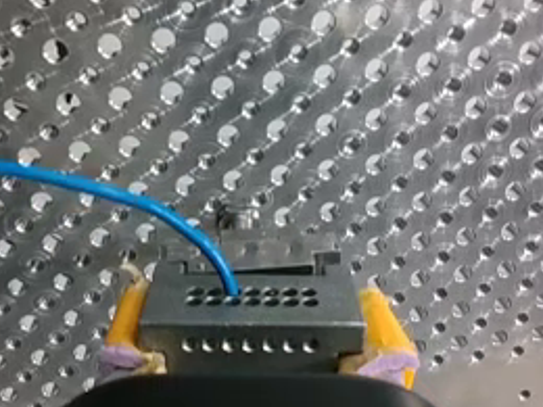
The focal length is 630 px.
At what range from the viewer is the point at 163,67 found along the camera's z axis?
0.788 ft

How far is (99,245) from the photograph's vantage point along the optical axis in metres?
0.271

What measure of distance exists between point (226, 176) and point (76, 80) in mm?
71

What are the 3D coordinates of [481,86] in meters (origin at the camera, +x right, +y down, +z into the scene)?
(0.084, -0.047, 0.257)

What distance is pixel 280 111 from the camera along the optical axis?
25.3 cm

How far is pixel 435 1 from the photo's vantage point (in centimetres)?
24.0

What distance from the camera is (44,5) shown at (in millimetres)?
226

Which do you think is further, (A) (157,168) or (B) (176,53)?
(A) (157,168)

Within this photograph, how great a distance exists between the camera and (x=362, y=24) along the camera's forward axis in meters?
0.241

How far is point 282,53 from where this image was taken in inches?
9.54

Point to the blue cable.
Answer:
(9,168)

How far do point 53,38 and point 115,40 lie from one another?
23mm

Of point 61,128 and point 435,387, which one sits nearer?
point 61,128

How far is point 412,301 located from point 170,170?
131mm

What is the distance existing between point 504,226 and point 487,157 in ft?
0.119

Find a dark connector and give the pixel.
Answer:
(249, 326)

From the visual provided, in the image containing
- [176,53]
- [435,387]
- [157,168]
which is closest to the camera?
[176,53]

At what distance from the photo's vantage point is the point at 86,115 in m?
0.245

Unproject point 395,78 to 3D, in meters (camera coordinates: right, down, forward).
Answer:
(0.049, -0.049, 0.252)
